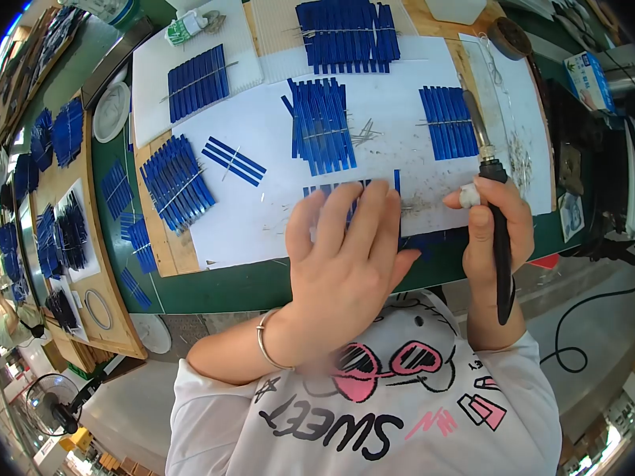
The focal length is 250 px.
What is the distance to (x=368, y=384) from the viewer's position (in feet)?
0.677

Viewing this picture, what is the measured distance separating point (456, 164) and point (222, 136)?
8.61 inches

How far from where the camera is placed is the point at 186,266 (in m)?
0.241

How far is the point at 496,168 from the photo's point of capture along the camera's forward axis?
13.1 centimetres

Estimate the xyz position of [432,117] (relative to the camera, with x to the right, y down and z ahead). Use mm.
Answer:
(103, -110, 184)

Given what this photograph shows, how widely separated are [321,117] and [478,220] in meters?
0.150

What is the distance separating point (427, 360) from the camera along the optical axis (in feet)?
0.737

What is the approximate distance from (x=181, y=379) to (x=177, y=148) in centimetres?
26.1

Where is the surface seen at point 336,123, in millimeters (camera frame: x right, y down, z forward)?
(17, -98, 193)

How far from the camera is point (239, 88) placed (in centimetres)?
18.7

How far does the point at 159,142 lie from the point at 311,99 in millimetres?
167

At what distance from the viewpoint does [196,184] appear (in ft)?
0.700

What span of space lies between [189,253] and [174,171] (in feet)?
0.289

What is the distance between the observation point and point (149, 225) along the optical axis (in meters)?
0.237

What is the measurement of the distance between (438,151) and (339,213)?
0.118m

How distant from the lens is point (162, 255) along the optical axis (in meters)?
0.243

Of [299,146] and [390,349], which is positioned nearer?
[299,146]

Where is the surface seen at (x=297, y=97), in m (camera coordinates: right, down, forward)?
(-0.017, -0.124, 0.190)

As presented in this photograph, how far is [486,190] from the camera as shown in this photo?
13.0 cm

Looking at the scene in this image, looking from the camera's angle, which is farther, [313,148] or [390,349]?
[390,349]
